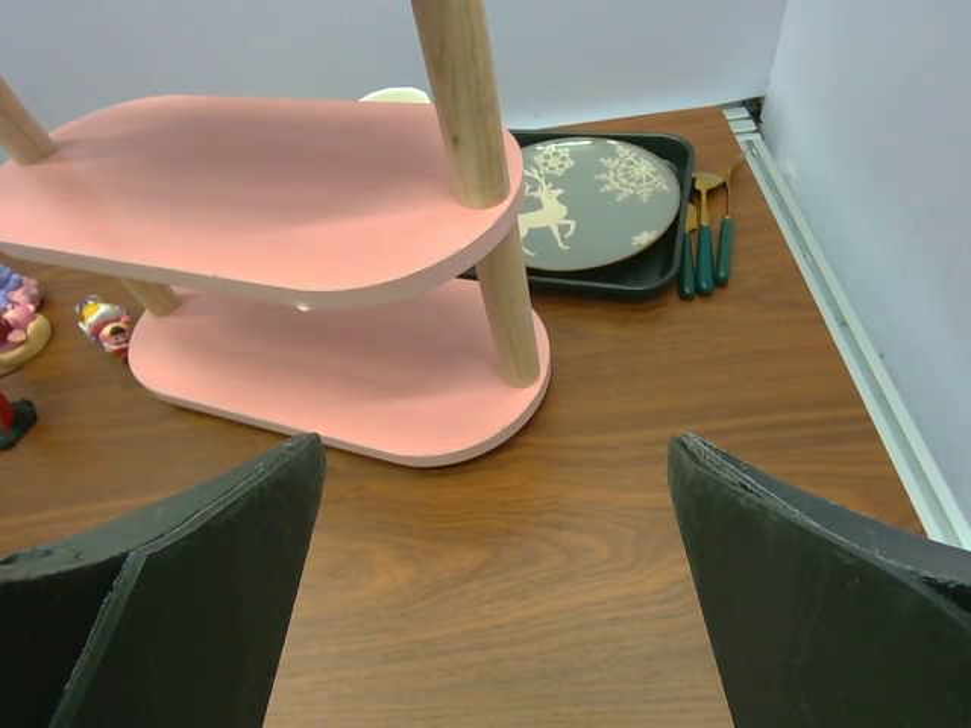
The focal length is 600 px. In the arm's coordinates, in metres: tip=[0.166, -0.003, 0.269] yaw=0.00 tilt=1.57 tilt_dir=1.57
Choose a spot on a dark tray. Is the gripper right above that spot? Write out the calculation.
Dark tray: pixel (648, 272)
Going straight down, the gripper lands at: (566, 684)
Error right in the picture ≈ 0.096 m
Error up in the picture ≈ 0.327 m
Picture right, in the arm's axes = (cos(yaw), sin(yaw)) = (cos(0.00), sin(0.00)) = (1.000, 0.000)
Picture up, in the arm's axes = (-sin(yaw), cos(yaw)) = (0.000, 1.000)
Move = error right × picture right + error up × picture up = 0.096 × (1.000, 0.000) + 0.327 × (0.000, 1.000) = (0.096, 0.327) m
New position = tip + move = (0.166, -0.003) + (0.096, 0.327) = (0.262, 0.324) m
Length of the move = √(0.096² + 0.327²) = 0.341 m
Lined up (within 0.02 m)? 0.341 ≥ 0.02, so no
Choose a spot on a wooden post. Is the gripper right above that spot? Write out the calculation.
Wooden post: pixel (452, 31)
Going straight down, the gripper lands at: (566, 684)
Error right in the picture ≈ -0.013 m
Error up in the picture ≈ 0.184 m
Picture right, in the arm's axes = (cos(yaw), sin(yaw)) = (cos(0.00), sin(0.00)) = (1.000, 0.000)
Picture up, in the arm's axes = (-sin(yaw), cos(yaw)) = (0.000, 1.000)
Move = error right × picture right + error up × picture up = -0.013 × (1.000, 0.000) + 0.184 × (0.000, 1.000) = (-0.013, 0.184) m
New position = tip + move = (0.166, -0.003) + (-0.013, 0.184) = (0.153, 0.181) m
Length of the move = √((-0.013)² + 0.184²) = 0.184 m
Lined up (within 0.02 m)? 0.184 ≥ 0.02, so no
